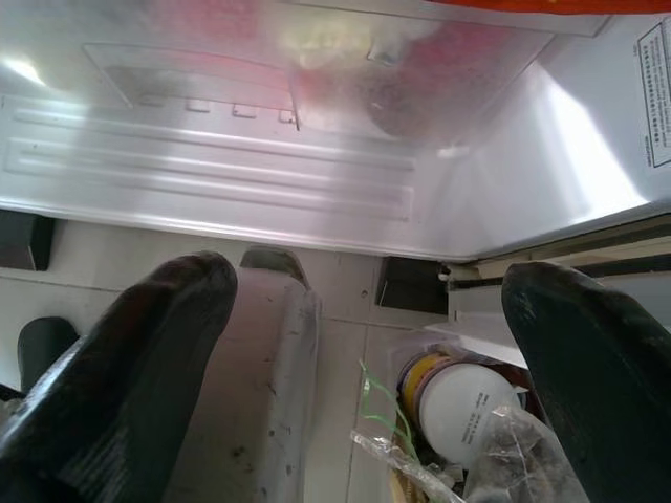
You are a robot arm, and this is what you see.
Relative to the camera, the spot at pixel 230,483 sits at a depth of 8.5 cm.
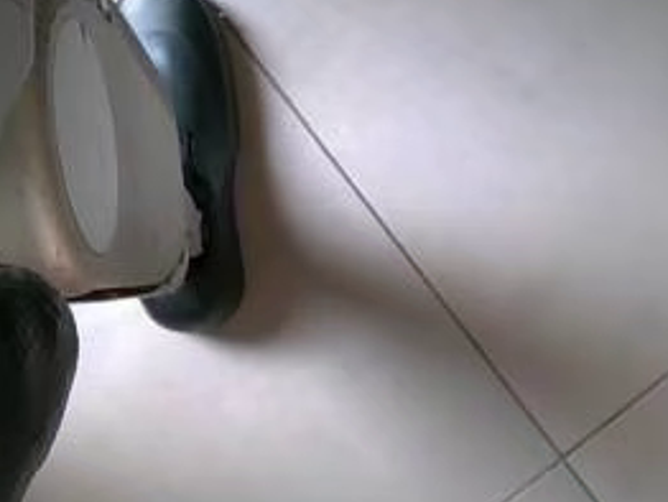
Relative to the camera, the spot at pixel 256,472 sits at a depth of 63.1 cm.
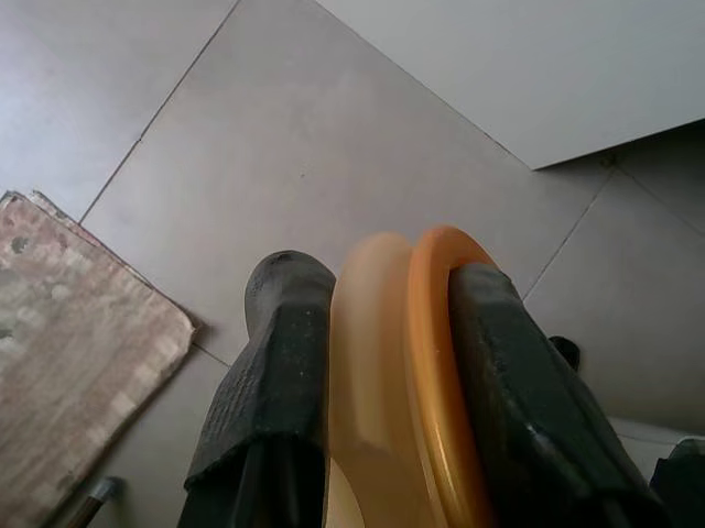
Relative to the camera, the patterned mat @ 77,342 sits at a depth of 60.7 cm.
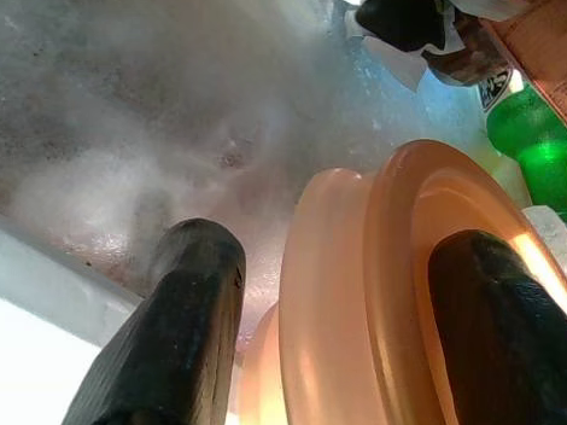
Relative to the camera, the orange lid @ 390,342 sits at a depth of 7.8 cm.
